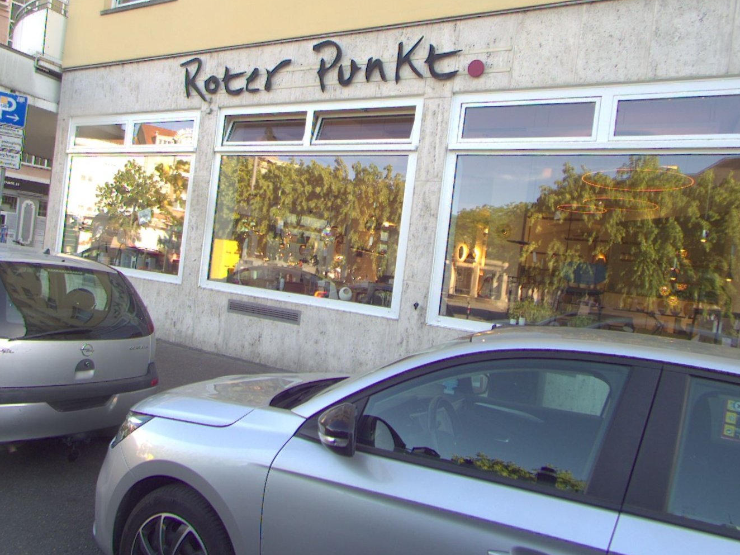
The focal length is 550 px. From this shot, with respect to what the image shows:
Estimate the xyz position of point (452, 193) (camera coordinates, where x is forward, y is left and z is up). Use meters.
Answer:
(6.41, -0.94, 0.92)

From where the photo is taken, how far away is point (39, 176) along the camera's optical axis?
24.7 meters

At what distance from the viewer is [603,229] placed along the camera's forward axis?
50.7 ft

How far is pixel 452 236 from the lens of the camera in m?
6.69

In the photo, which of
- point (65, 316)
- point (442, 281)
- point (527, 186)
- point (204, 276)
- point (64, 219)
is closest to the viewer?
point (65, 316)

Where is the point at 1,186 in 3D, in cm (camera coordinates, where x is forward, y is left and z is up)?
(2362, 1652, 394)

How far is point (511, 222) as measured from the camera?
454 inches

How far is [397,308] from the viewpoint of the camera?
6699mm

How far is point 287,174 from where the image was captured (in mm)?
15951

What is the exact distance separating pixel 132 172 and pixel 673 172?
31.2ft

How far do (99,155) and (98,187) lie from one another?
1.29m

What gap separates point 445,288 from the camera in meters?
6.48

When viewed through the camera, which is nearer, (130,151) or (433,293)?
(433,293)

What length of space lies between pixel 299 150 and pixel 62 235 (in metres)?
5.27

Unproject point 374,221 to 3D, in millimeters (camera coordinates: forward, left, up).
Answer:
(12863, -75, 1259)

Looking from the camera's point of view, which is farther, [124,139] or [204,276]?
[124,139]

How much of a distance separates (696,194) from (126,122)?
11.6m

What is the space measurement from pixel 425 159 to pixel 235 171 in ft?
11.0

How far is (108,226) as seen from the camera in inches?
386

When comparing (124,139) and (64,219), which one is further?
(64,219)

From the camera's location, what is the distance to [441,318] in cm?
645

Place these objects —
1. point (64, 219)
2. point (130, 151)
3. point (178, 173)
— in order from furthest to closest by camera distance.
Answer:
point (178, 173), point (64, 219), point (130, 151)

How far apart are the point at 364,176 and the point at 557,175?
414cm
